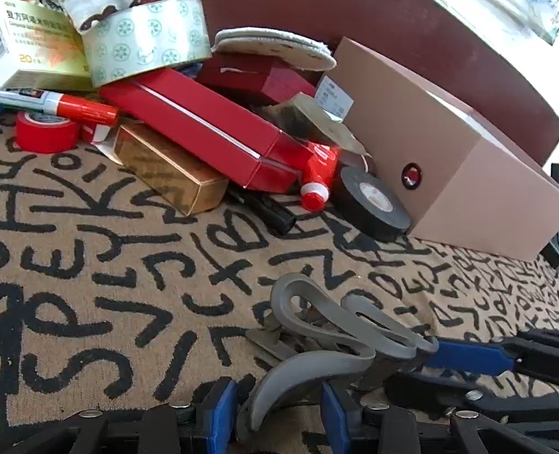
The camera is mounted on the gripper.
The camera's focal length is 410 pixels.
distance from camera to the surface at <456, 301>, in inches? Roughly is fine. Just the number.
12
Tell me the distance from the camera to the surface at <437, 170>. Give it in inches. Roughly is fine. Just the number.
14
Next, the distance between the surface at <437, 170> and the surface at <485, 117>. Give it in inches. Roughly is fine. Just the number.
17
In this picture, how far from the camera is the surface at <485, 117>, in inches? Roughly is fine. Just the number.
27
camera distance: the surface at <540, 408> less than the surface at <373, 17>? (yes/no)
yes
